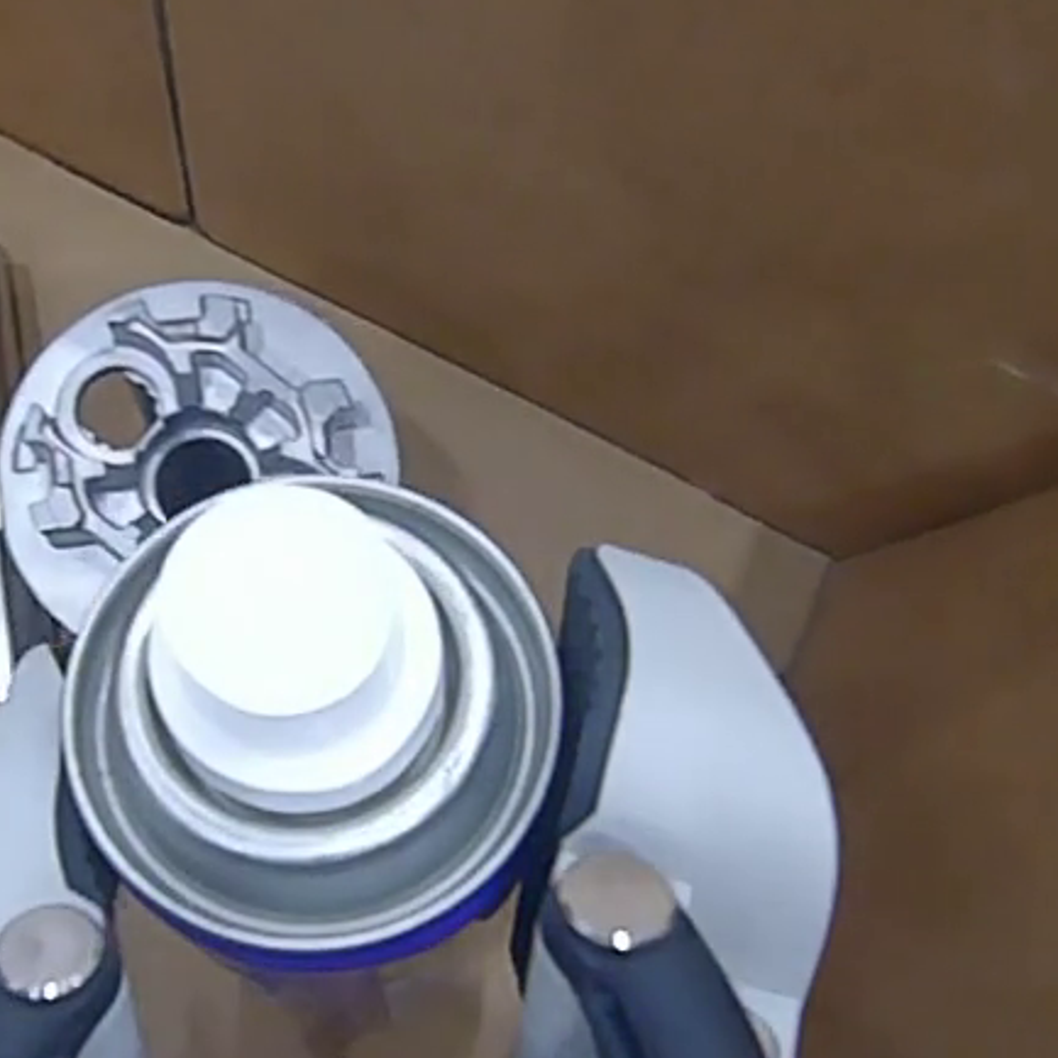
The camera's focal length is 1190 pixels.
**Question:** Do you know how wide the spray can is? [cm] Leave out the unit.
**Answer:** 4.2

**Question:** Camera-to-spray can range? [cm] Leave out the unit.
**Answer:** 8.8

